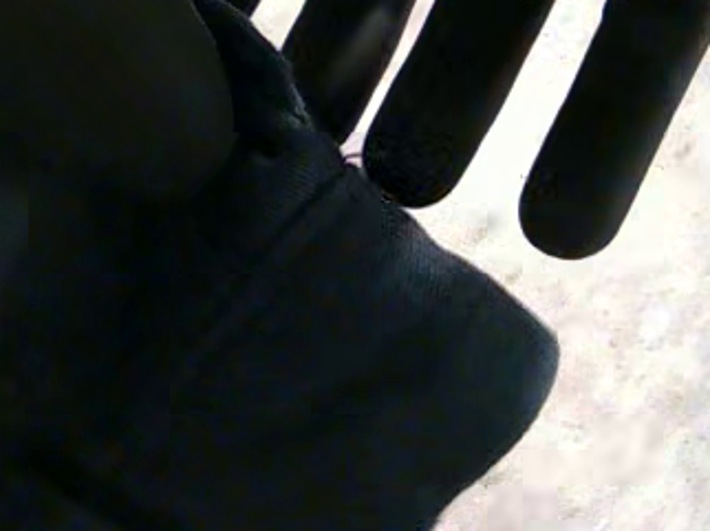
Q1. From the camera, how far is pixel (618, 333)? Tell me briefly.
A1. Pixel (618, 333) has a depth from the camera of 26.5 inches.

Q2. Pixel (686, 404) closer than 40 inches to the lens? (yes/no)
A2. yes

Q3. What's the distance from my viewpoint to pixel (450, 212)? Tell me briefly.
A3. The depth of pixel (450, 212) is 27.7 inches.

Q4. How far apart, point to point, are pixel (450, 212) and pixel (655, 421)? Tell me briefly.
A4. In the real scene, pixel (450, 212) and pixel (655, 421) are separated by 8.6 inches, point to point.

